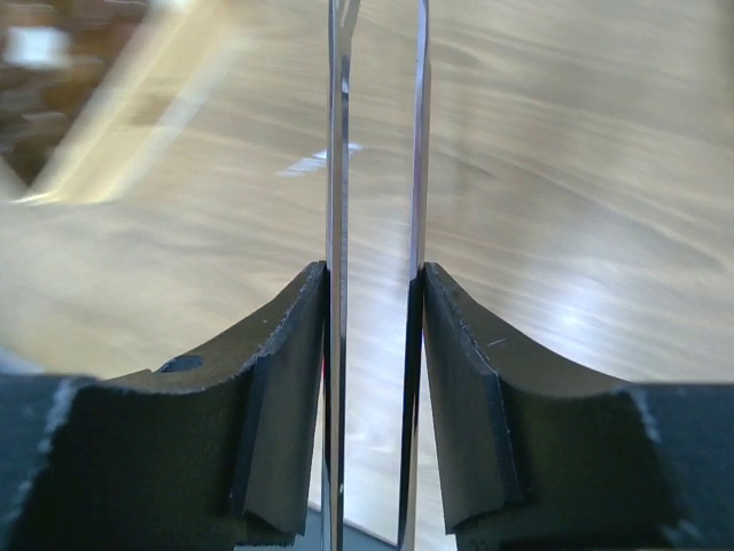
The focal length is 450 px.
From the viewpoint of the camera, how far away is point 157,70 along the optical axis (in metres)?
0.281

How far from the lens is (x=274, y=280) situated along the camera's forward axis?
0.308m

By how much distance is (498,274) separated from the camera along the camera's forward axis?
0.900 ft

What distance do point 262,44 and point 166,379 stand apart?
0.297 metres

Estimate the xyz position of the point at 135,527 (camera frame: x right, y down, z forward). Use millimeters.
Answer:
(-23, 24, 43)

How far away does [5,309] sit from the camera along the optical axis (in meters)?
0.363

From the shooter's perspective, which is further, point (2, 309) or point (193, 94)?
point (2, 309)

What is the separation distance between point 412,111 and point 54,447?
279mm

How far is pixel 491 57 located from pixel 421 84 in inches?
1.74

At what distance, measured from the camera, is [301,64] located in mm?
297

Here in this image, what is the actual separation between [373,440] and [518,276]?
14.2cm

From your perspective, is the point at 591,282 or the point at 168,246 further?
the point at 168,246

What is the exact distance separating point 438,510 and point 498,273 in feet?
0.519

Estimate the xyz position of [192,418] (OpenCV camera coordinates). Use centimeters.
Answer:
(-2.0, 1.6, 5.0)

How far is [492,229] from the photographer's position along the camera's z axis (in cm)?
27.4

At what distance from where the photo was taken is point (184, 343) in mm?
327

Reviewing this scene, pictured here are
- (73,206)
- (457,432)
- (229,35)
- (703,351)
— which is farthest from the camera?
(73,206)

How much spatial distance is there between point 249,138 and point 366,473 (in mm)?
241

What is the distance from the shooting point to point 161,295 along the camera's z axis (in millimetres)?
329

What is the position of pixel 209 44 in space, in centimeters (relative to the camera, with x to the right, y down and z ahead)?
(-10.7, -15.4, 29.2)

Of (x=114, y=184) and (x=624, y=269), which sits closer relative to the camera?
(x=624, y=269)

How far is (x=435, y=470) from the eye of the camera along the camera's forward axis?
29.1 cm

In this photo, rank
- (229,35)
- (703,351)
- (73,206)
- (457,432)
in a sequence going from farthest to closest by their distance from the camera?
1. (73,206)
2. (229,35)
3. (703,351)
4. (457,432)
